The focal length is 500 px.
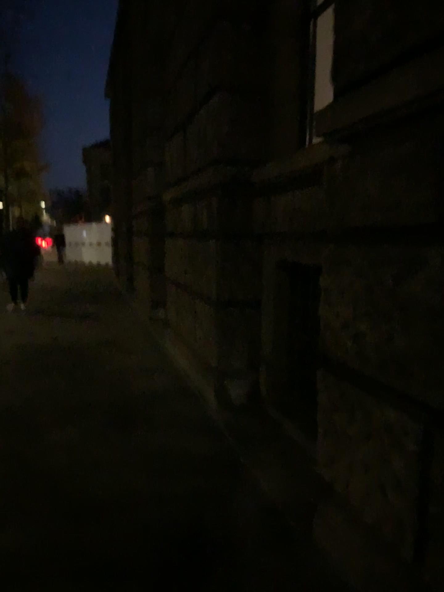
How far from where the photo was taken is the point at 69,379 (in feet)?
14.7

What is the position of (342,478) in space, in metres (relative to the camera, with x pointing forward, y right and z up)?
(1.89, 0.46, -0.72)

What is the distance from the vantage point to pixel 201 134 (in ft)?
13.1

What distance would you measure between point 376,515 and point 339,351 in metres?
0.57

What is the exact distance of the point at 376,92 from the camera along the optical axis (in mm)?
1552

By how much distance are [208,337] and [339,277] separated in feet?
7.72

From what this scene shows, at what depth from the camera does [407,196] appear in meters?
1.46

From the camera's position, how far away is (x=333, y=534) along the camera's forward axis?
1.95 m

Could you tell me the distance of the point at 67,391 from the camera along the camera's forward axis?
4.15 metres

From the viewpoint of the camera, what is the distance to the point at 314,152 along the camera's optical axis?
8.55 feet

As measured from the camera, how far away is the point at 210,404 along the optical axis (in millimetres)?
3811

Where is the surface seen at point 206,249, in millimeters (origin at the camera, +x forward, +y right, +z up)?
(4047, -124, 324)

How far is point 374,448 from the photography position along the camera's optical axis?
1.66m

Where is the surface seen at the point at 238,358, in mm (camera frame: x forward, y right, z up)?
(3719, 128, -517)
